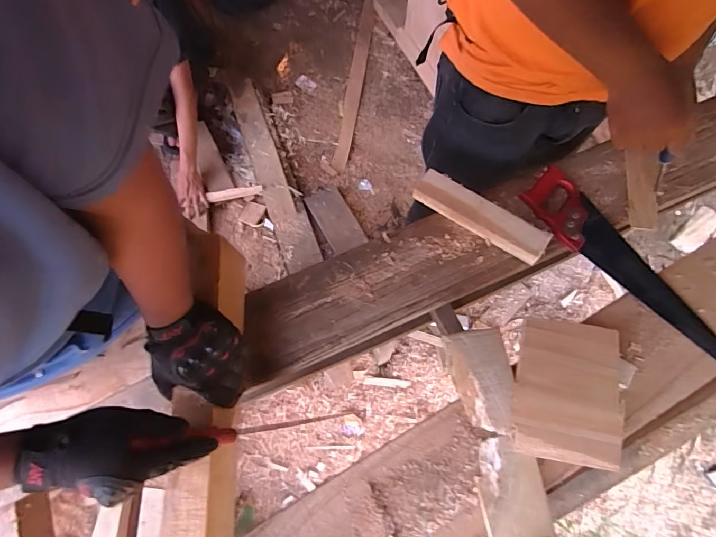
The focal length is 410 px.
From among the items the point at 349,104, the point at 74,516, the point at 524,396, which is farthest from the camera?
the point at 349,104

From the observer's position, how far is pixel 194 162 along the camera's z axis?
4.281ft

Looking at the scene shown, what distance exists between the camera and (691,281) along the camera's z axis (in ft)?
2.200

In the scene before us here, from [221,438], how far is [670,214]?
173.6 cm

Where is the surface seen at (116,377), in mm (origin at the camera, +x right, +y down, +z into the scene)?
(-386, 175, 654)

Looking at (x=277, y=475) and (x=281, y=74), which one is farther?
(x=281, y=74)

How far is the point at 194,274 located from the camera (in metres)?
0.590

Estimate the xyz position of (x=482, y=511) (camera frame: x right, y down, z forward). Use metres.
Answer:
(0.178, 0.348, 0.583)

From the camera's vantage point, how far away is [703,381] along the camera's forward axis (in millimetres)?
628

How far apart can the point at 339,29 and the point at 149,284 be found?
4.954 ft

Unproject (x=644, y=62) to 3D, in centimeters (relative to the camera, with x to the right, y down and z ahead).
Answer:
(33.2, -23.9, 47.5)

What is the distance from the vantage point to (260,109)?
4.811 ft

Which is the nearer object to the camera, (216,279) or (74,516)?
(216,279)

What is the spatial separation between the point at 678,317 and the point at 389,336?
471 mm

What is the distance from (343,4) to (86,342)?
1.614 m

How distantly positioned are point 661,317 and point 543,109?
383mm

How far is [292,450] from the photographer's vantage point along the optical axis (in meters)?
1.347

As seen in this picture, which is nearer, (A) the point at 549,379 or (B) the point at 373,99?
(A) the point at 549,379

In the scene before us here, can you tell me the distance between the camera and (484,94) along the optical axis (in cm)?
66.4

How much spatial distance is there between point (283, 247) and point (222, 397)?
0.861 metres

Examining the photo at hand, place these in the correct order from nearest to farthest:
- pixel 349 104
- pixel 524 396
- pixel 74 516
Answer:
1. pixel 524 396
2. pixel 74 516
3. pixel 349 104

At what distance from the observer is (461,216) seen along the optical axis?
69.9 centimetres

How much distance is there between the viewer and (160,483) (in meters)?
1.232
